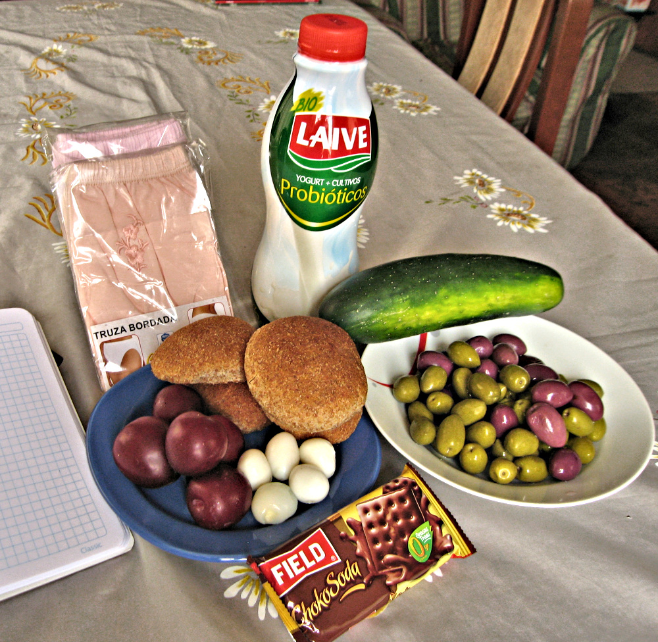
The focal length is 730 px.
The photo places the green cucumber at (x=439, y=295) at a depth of 55.9 centimeters.
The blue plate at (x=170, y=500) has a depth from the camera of 46.4 centimeters.
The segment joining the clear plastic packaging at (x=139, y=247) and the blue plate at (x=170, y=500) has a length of 21.4 centimeters.
